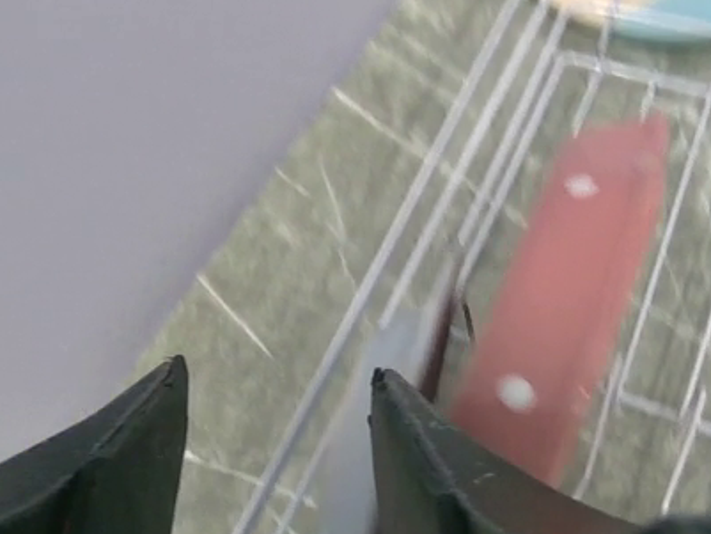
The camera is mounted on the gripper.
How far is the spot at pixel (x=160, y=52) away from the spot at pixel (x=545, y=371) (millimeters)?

The actual distance between the spot at pixel (x=160, y=52) and the spot at pixel (x=545, y=371) is close to 228 mm.

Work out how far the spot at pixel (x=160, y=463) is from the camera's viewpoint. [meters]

The spot at pixel (x=160, y=463) has a depth from the camera of 0.121 m.

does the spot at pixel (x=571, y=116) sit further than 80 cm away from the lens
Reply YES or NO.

NO

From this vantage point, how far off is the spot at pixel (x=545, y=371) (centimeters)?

The spot at pixel (x=545, y=371) sits 14.0 cm from the camera.

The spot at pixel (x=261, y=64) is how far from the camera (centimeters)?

From the lens, the spot at pixel (x=261, y=64) is about 36.8 cm away.

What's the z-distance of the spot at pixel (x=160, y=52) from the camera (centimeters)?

From the viewpoint of this photo, the spot at pixel (x=160, y=52) is 29.6 cm away.

